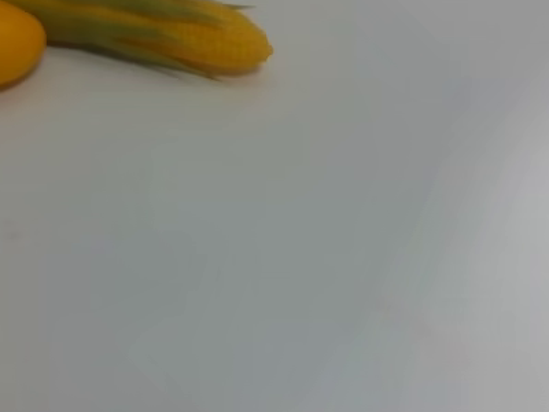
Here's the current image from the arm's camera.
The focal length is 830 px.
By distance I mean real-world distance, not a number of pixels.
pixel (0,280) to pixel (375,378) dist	18.8 cm
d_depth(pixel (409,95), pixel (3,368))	11.5 cm
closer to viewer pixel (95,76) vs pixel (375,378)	pixel (375,378)
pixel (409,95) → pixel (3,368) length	27.1 cm
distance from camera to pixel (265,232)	43.0 cm
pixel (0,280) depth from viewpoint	41.2 cm
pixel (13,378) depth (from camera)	37.7 cm
